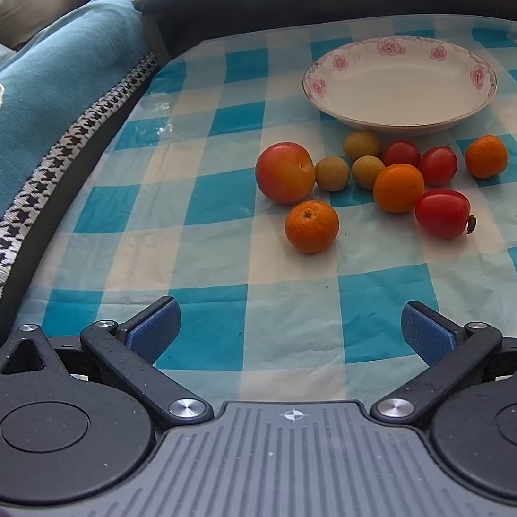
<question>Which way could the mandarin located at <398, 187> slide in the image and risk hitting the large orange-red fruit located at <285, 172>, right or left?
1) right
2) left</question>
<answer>2</answer>
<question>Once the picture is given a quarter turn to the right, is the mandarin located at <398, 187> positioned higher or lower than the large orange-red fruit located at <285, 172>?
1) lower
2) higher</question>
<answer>1</answer>
